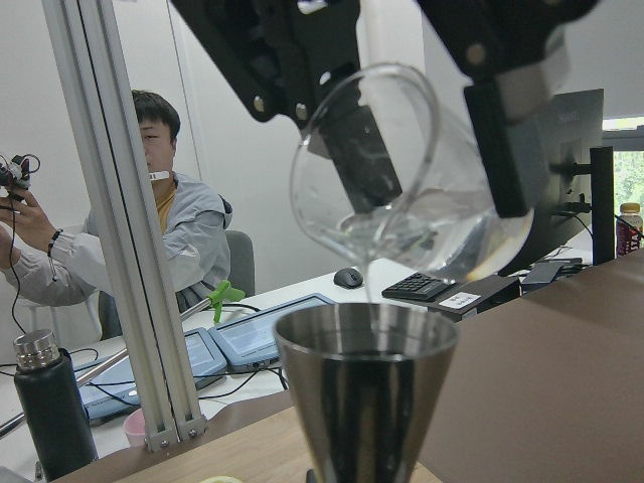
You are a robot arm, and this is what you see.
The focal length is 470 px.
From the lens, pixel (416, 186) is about 7.6 in away.
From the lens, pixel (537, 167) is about 7.3 in away.
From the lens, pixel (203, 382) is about 34.5 in away.
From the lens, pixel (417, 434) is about 6.6 in away.
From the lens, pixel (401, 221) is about 7.9 in away.
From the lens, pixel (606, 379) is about 22.3 in away.
